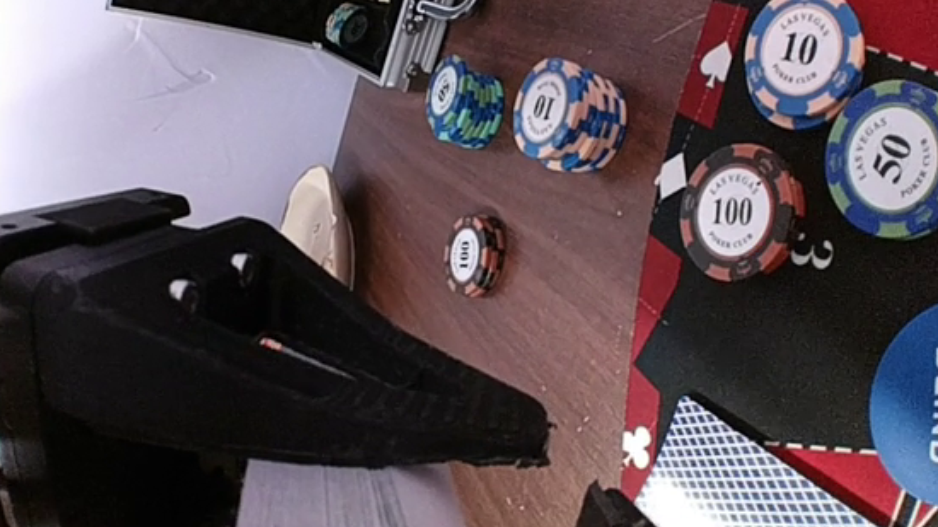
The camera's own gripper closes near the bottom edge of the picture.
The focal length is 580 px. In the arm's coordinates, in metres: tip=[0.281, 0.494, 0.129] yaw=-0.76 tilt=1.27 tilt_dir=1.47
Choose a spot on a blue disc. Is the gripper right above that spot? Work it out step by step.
Blue disc: pixel (894, 410)
Spot straight below the gripper: (754, 470)
Error right in the picture ≈ 0.045 m
Error up in the picture ≈ 0.009 m
Picture right, in the arm's axes = (cos(yaw), sin(yaw)) = (cos(-0.76), sin(-0.76)) = (0.725, -0.689)
Picture up, in the arm's axes = (-sin(yaw), cos(yaw)) = (0.689, 0.725)
Move = error right × picture right + error up × picture up = 0.045 × (0.725, -0.689) + 0.009 × (0.689, 0.725) = (0.039, -0.024) m
Target = tip + move = (0.281, 0.494) + (0.039, -0.024) = (0.320, 0.470) m
Length of the move = √(0.039² + (-0.024)²) = 0.046 m
Lined up (within 0.02 m)? 0.046 ≥ 0.02, so no
